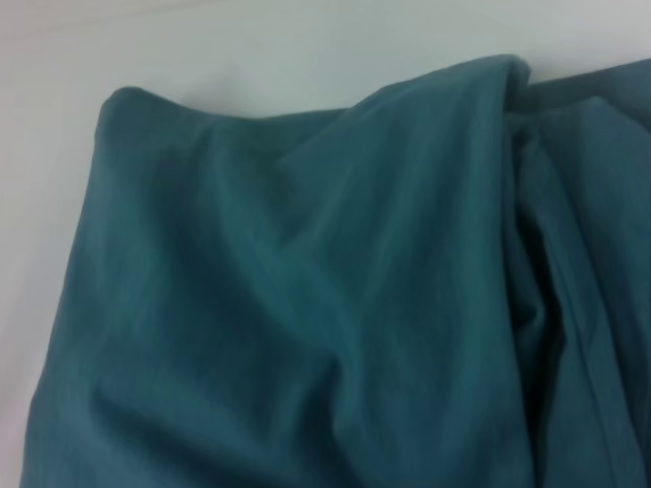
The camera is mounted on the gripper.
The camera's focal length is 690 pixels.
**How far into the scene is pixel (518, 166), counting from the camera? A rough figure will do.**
24 cm

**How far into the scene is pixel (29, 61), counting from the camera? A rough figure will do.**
49 cm

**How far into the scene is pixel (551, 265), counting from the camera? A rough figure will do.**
22 cm

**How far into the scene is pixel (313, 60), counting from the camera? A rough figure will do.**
35 cm

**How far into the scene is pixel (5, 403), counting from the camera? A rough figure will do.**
37 cm

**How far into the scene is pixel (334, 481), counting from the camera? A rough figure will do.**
22 cm

